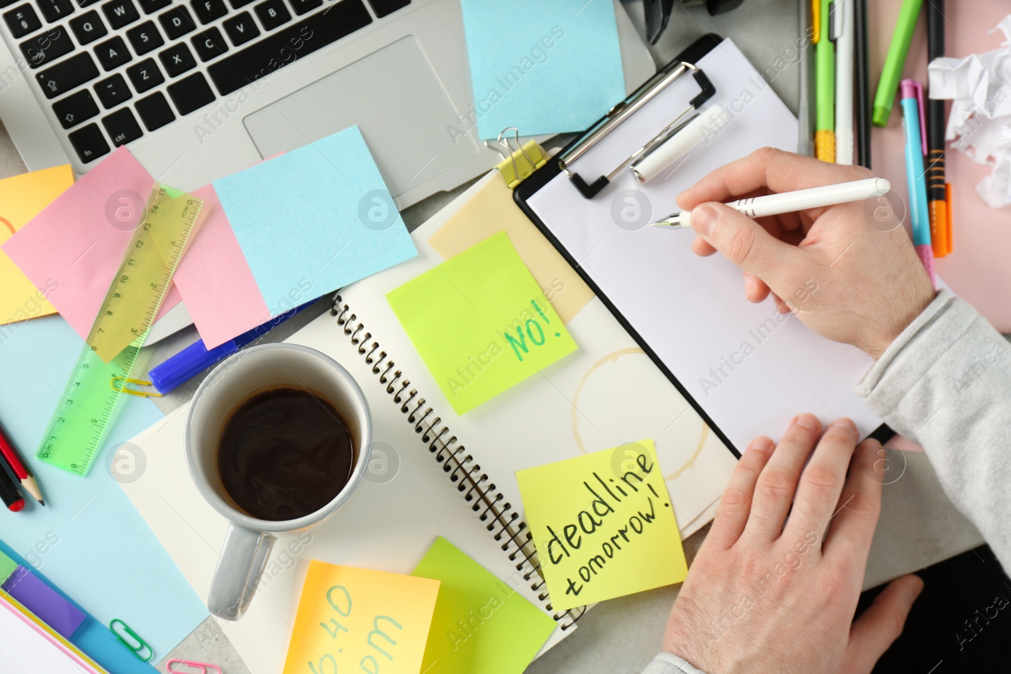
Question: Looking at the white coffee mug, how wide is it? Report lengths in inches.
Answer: Around 2.9 inches across.

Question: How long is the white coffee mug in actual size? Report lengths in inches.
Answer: 4.5 inches or so.

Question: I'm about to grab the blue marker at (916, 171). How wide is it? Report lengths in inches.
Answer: Best guess: 0.4 inches.

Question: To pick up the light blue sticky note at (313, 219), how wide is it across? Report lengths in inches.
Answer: I'd put it at 3.0 inches.

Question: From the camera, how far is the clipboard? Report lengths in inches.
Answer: Roughly 16.5 inches from the viewpoint.

